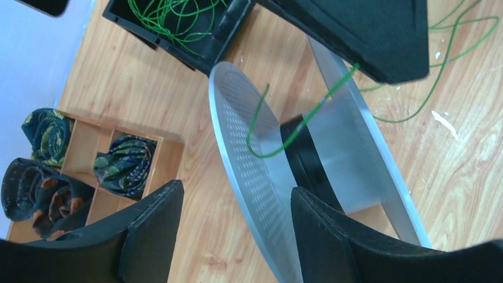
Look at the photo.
**Question:** How far must the arm move sideways so the gripper is aligned with the wooden divider tray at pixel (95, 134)? Answer in a sentence.
**Answer:** Seen from the wrist camera, the wooden divider tray is offset from the fingertips by 0.237 meters left.

**Question:** Along the gripper's forward direction, how far do the fingertips have left to the wooden divider tray? Answer in a sentence.
**Answer:** The forward distance from the fingertips along the approach axis to the wooden divider tray is 0.227 meters.

